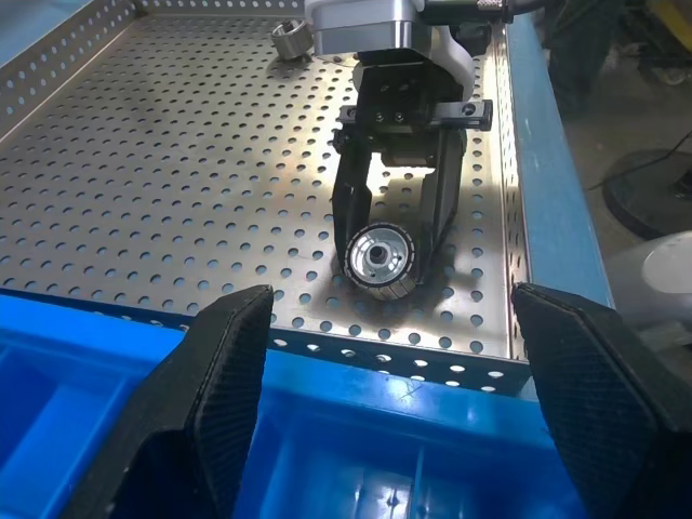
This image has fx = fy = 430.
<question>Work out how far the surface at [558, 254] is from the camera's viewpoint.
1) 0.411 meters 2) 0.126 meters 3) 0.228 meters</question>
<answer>3) 0.228 meters</answer>
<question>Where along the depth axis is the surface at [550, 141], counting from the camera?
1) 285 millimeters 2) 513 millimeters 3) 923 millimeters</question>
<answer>1) 285 millimeters</answer>
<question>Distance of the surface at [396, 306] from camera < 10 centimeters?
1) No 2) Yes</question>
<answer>1) No</answer>
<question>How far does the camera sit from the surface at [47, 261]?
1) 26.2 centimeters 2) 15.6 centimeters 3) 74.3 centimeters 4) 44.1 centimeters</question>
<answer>1) 26.2 centimeters</answer>
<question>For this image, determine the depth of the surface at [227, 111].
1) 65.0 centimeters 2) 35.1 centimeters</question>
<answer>2) 35.1 centimeters</answer>
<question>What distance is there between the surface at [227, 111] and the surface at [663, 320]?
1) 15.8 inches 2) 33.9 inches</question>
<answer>1) 15.8 inches</answer>
